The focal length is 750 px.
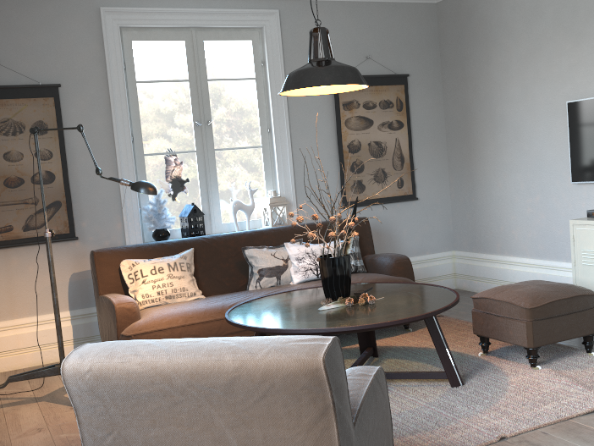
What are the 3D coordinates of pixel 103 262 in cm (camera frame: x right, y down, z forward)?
(-130, 27, 512)

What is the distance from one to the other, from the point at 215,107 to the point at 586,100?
2.84 metres

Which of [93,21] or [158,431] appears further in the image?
[93,21]

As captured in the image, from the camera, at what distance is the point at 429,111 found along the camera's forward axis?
6872 mm

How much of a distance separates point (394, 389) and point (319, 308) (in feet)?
1.98

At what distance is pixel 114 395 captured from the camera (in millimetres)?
2130

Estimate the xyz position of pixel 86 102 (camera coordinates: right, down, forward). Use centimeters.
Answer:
(-155, -89, 563)

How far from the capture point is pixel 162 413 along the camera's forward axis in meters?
2.12

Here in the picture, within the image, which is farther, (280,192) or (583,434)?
(280,192)

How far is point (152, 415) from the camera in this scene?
2128 mm

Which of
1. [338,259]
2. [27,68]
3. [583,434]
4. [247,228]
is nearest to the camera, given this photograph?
[583,434]

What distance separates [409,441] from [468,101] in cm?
401

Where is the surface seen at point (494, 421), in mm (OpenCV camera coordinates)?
(920, 922, 3451)

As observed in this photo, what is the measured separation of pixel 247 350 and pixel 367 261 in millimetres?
3813

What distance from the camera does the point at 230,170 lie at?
6.15 m

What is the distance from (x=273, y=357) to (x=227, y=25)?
453 cm

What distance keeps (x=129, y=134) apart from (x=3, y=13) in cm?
118

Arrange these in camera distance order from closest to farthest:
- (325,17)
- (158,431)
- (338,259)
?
1. (158,431)
2. (338,259)
3. (325,17)

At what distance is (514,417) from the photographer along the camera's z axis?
11.3ft

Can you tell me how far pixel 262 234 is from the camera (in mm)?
5596

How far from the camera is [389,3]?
6664mm

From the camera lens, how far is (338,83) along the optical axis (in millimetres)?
3866

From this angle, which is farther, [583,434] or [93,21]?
[93,21]
